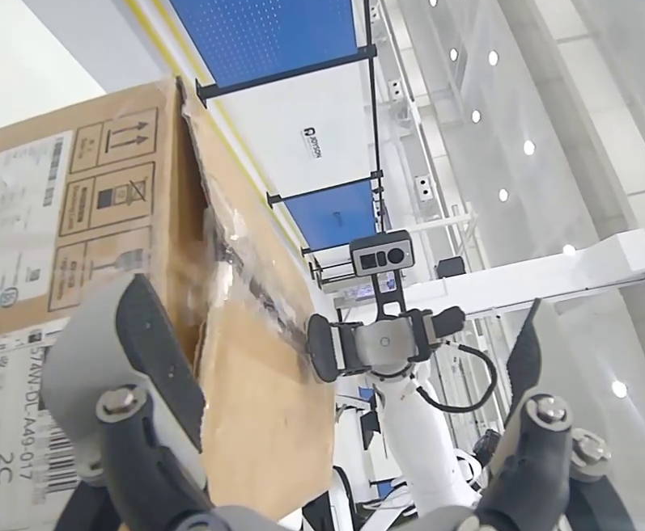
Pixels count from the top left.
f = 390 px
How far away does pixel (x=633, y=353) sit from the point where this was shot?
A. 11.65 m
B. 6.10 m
B
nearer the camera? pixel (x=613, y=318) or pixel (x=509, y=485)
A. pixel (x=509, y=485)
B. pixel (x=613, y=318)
A
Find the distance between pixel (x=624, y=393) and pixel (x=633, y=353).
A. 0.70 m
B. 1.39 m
A
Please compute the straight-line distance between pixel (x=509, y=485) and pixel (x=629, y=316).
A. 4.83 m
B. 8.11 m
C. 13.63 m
B
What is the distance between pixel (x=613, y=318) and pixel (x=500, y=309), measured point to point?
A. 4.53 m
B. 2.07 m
B
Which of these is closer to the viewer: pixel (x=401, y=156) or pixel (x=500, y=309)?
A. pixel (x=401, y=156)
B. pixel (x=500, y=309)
B
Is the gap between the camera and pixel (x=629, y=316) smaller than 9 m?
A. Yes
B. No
A
